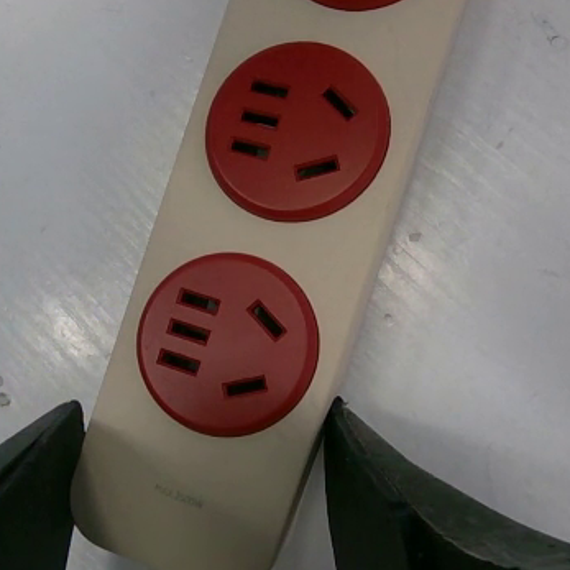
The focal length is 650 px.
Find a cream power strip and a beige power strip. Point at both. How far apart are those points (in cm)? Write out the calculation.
Cream power strip: pixel (294, 165), depth ≈ 12.5 cm
Beige power strip: pixel (184, 501), depth ≈ 12.7 cm
Gap across the image ≈ 6.9 cm
Depth gap = 12.7 − 12.5 = 0.2 cm
Total distance = √(gap across the image² + depth gap²) = √(6.9² + 0.2²) = 6.9 cm
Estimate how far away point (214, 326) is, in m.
0.126
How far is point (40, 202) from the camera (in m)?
0.171
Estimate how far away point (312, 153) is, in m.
0.124
